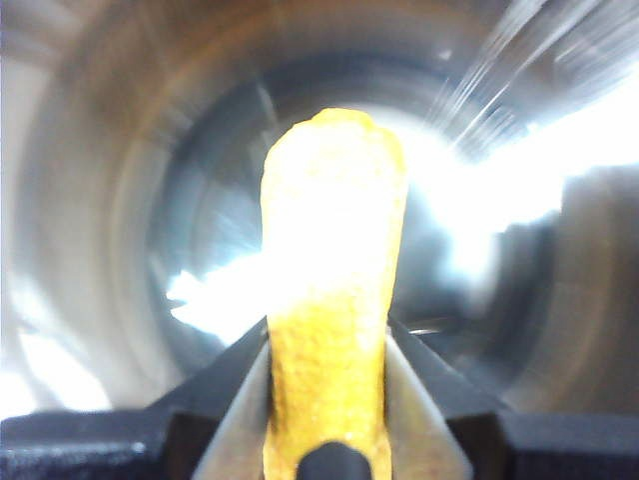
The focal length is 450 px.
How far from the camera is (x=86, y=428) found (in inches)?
2.18

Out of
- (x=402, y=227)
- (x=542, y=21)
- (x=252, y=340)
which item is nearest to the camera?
(x=252, y=340)

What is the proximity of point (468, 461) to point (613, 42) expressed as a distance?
0.166 meters

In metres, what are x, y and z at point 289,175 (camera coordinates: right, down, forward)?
(-0.008, -0.014, 0.099)

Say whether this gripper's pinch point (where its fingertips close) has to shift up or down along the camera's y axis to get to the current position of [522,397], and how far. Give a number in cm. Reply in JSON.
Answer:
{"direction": "down", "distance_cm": 4.6}

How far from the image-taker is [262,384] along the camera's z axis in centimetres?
10.4

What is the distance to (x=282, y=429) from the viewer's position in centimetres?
10.6

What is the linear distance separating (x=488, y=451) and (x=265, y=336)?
0.061 meters

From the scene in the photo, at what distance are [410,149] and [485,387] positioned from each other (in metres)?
0.115

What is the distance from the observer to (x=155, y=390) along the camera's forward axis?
19.7 cm

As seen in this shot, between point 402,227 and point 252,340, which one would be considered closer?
point 252,340

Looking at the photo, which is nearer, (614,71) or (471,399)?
(471,399)

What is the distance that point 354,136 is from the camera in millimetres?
99

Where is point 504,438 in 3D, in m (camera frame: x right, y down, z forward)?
(0.025, 0.029, 0.065)

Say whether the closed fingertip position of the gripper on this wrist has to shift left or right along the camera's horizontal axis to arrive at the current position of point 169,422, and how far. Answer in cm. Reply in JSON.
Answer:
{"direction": "left", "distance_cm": 2.3}

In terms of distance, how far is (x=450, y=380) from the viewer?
9.3 centimetres

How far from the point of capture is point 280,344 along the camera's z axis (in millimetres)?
105

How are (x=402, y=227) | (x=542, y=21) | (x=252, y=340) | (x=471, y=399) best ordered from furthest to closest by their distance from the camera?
(x=402, y=227), (x=542, y=21), (x=252, y=340), (x=471, y=399)

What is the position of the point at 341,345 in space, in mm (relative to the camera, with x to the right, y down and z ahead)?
(3, 24, 102)

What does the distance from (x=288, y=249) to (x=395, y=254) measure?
0.027 metres

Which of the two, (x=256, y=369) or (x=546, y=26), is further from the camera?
(x=546, y=26)

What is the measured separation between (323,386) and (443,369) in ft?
0.088

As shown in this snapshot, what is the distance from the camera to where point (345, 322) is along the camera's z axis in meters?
0.101

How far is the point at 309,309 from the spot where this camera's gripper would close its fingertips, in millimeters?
34

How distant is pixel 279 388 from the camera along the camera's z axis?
107mm

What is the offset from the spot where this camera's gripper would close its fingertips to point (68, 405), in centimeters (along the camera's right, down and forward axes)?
(-10.2, 4.0, 4.5)

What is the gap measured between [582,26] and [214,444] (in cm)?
18.3
